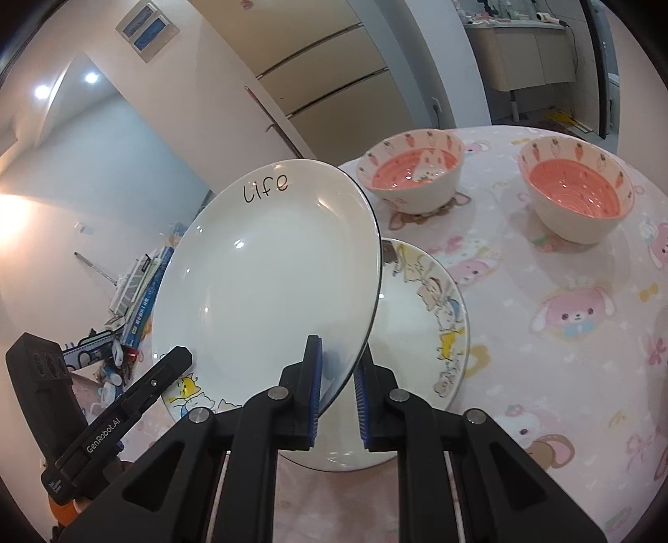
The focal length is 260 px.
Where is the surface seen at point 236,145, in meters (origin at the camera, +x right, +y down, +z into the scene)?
(-0.647, -0.897, 1.478)

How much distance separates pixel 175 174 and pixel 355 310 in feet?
12.000

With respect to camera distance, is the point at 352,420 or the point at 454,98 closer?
the point at 352,420

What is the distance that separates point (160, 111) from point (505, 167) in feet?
6.361

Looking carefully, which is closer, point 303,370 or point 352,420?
point 303,370

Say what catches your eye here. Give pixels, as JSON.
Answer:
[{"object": "pink cartoon-bunny tablecloth", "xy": [563, 267]}]

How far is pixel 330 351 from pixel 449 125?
155.3cm

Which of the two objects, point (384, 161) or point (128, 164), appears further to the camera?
point (128, 164)

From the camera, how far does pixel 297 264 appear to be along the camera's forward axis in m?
0.166

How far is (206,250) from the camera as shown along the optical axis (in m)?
0.209

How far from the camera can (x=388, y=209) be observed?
0.968 feet

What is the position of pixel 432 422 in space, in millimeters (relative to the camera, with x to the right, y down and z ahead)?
(29, 42, 63)

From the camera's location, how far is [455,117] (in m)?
1.045

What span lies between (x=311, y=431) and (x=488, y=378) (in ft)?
0.473

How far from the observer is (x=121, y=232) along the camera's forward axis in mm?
1918

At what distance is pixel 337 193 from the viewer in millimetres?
153

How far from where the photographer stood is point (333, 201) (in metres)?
0.156

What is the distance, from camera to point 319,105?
0.951m
